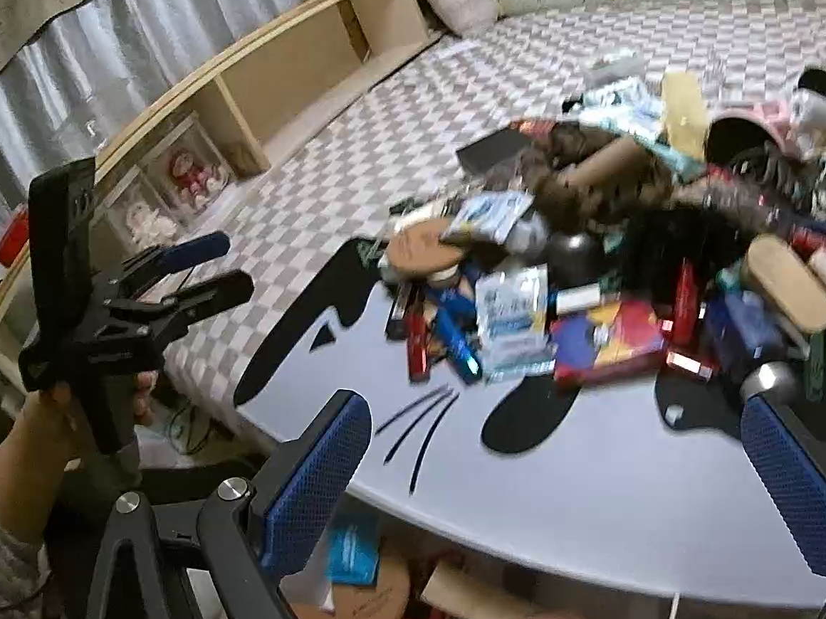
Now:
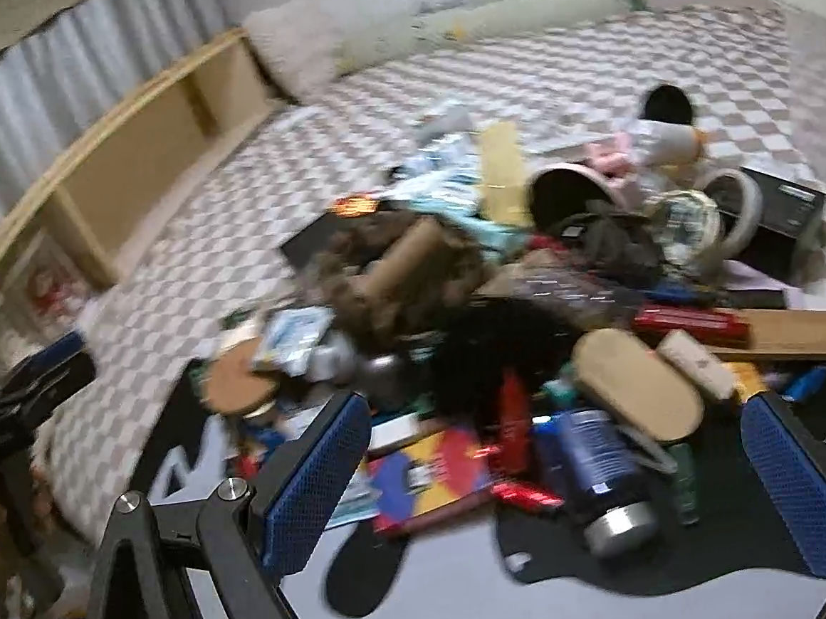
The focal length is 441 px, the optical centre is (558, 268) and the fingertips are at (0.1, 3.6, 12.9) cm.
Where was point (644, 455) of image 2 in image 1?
[787, 340]
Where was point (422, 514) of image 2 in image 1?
[600, 366]
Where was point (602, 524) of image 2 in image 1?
[754, 380]
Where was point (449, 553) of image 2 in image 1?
[614, 404]
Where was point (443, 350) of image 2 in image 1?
[634, 238]
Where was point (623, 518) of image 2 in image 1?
[772, 375]
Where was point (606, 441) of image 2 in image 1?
[763, 320]
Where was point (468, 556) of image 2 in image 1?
[630, 407]
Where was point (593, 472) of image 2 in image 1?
[752, 339]
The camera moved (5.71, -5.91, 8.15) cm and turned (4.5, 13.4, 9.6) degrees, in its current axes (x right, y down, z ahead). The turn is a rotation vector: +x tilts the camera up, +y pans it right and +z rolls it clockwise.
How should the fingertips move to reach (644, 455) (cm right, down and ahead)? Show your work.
Match in image 1: (787, 340)
Lens distortion: too large to triangulate
Estimated depth: about 26.1 cm
Right of the camera: about 5.5 cm
Down from the camera: about 12.0 cm
From the fingertips = (right, down, depth) - fingertips = (5.5, 12.0, 26.1) - (0.1, 3.6, 12.9) = (5.4, 8.4, 13.2) cm
Between the fingers? no
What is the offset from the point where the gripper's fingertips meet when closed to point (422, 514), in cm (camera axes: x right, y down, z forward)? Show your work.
Match in image 1: (600, 366)
Lens distortion: too large to triangulate
Estimated depth: about 24.5 cm
Right of the camera: about -8.9 cm
Down from the camera: about 16.1 cm
From the fingertips = (right, down, depth) - fingertips = (-8.9, 16.1, 24.5) - (0.1, 3.6, 12.9) = (-9.0, 12.5, 11.6) cm
Between the fingers? no
